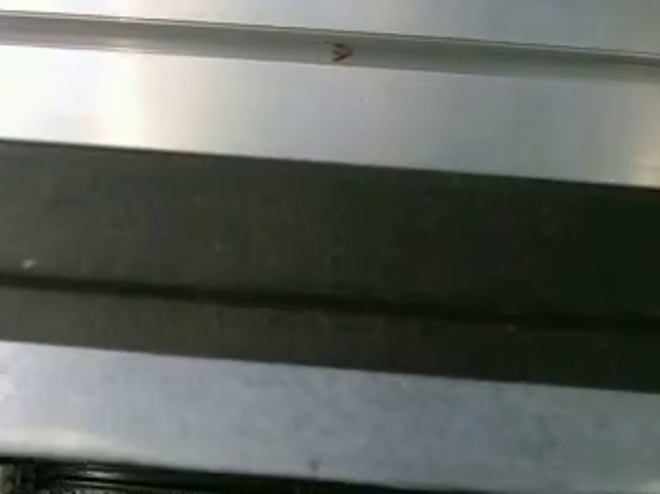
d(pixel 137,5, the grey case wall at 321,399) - 20.7 centimeters.
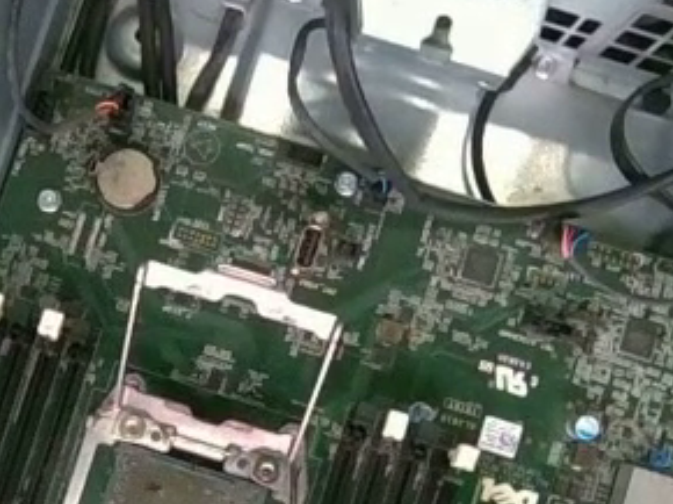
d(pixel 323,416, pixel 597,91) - 15.5 centimeters.
